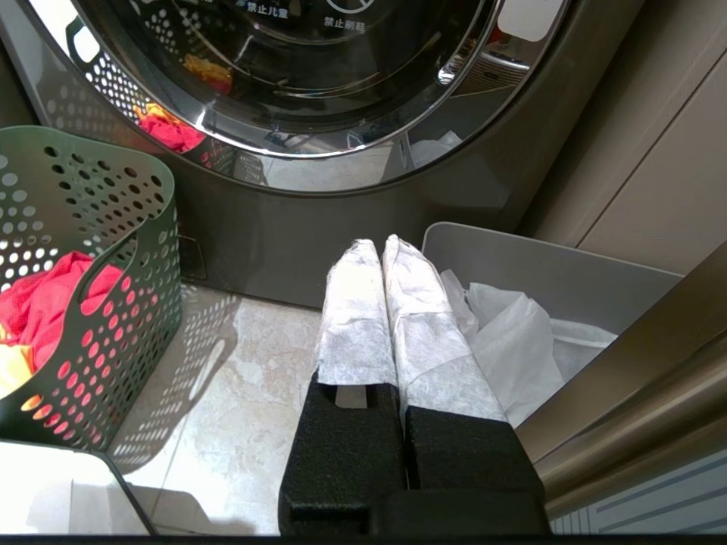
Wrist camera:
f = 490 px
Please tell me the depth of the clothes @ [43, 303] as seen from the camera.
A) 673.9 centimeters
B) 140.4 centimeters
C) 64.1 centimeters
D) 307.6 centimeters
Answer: C)
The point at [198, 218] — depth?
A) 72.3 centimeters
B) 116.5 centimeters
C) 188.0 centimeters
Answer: A)
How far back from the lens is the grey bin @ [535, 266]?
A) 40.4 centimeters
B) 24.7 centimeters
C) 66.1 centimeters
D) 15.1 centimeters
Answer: C)
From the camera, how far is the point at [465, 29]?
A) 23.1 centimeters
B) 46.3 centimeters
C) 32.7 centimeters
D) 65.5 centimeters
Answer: B)
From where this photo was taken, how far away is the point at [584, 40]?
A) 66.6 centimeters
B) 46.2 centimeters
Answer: B)
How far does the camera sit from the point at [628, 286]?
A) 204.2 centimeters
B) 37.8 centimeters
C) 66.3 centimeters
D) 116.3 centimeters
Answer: C)
